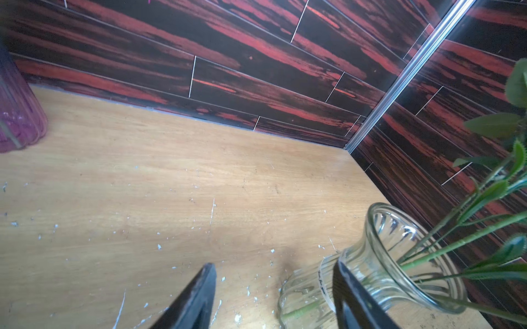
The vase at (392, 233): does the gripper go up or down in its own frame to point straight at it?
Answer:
Down
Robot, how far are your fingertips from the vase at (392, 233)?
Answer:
Roughly 17.4 cm
